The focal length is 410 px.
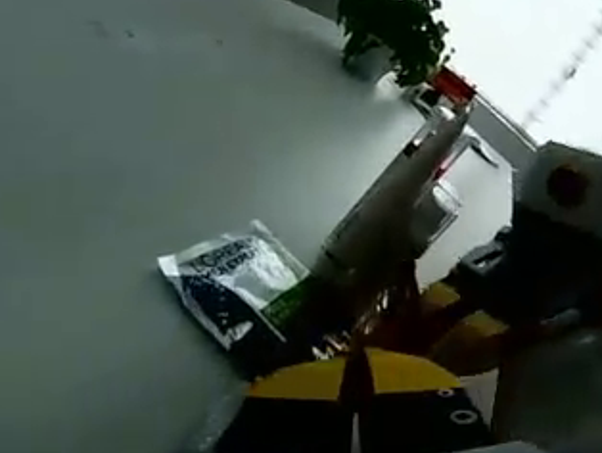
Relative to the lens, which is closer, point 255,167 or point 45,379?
point 45,379

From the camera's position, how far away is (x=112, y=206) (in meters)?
0.26

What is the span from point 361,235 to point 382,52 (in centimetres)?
92.0

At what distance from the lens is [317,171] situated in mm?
483

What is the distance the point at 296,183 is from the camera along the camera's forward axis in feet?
1.41

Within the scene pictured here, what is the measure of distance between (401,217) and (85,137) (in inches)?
9.89

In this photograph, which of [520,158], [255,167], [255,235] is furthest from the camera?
[520,158]

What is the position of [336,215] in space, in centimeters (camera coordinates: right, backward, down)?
(3.8, -43.1, -1.1)

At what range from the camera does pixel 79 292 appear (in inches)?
7.90

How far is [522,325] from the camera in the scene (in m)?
0.17

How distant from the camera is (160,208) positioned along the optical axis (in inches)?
11.26

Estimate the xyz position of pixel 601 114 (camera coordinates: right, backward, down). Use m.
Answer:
(1.906, -1.982, -0.655)

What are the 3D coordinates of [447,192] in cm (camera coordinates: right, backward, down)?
(11.1, -29.3, -2.4)

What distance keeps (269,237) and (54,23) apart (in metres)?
0.34

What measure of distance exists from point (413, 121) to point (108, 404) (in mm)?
1059

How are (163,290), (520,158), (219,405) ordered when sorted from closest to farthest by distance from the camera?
(219,405)
(163,290)
(520,158)

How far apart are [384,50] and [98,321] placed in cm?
106.5

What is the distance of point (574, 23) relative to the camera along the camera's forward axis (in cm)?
189.4

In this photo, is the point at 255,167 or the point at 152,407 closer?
the point at 152,407

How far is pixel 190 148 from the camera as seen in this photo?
0.36 meters

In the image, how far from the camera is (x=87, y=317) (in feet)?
0.64

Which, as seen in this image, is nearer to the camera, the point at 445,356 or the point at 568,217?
the point at 445,356
